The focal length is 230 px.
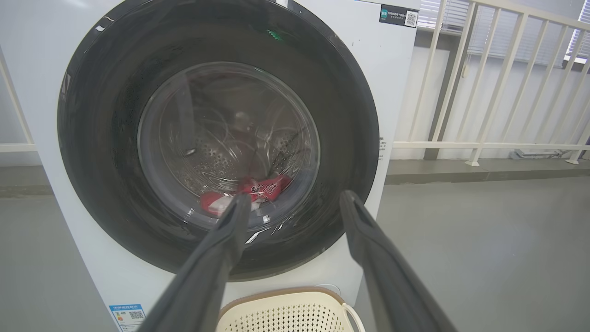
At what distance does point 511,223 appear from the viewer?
0.934 metres

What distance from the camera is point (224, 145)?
444 mm

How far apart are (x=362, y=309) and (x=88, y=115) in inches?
27.86

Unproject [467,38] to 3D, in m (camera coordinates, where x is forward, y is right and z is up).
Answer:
(1.048, 0.836, 0.593)

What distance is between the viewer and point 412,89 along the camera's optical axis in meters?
1.184

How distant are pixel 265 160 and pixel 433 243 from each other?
29.35 inches

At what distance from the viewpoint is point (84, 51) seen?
0.255 m

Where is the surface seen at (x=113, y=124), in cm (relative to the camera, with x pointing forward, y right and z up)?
(30.4, -25.4, 5.0)

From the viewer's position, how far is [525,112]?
1231mm

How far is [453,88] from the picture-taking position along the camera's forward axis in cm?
115.1

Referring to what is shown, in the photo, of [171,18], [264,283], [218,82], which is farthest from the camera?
[264,283]

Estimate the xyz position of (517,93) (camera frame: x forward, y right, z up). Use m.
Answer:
(1.173, 1.226, 0.366)

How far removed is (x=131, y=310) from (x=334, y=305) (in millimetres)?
434

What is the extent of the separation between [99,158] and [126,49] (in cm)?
16.0

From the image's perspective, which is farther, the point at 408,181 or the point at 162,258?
the point at 408,181

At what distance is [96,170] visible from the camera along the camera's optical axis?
0.309 m

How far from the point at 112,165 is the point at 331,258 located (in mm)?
443

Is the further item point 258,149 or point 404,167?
point 404,167

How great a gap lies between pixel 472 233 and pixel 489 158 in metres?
0.814

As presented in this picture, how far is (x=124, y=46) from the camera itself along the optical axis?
0.262 meters

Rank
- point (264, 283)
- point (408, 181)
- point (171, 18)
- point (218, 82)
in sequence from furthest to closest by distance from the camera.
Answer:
point (408, 181) → point (264, 283) → point (218, 82) → point (171, 18)

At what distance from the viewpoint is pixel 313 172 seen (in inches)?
16.04

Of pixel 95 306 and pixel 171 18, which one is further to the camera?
pixel 95 306
